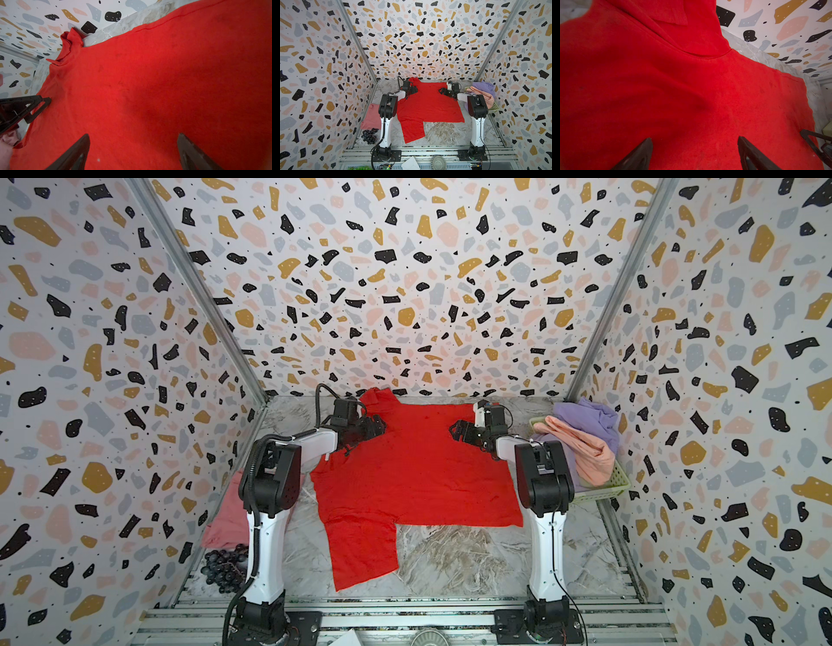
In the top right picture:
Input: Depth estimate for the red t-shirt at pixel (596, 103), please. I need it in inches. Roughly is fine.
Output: 3in
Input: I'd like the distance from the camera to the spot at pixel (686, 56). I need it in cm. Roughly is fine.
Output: 13cm
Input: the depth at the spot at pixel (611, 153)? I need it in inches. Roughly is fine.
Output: 3in
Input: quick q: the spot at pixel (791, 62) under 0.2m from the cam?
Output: no
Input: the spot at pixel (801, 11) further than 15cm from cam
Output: yes
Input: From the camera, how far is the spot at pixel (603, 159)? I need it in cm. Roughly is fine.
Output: 8cm
